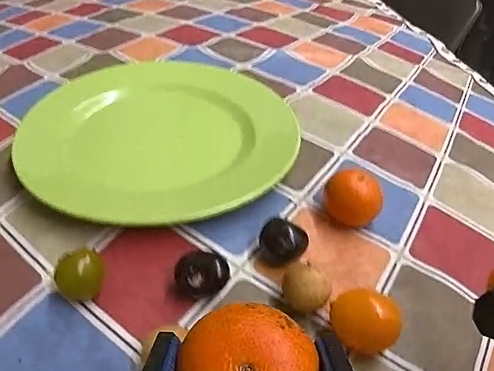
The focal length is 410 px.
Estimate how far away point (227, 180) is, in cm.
26.7
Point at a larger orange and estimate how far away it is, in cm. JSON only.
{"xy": [245, 362], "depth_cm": 10.1}
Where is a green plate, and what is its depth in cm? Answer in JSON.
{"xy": [138, 142], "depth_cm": 30.1}
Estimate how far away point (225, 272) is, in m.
0.212
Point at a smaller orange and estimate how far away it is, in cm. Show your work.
Position in the image: (352, 191)
Edges: (324, 197), (383, 197)
Span in the image = 383 - 324 = 59 px
Real span ~ 3.9 cm
Distance = focal length * real span / span in the image = 410 * 3.9 / 59 = 27.1 cm
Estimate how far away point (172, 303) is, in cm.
21.5
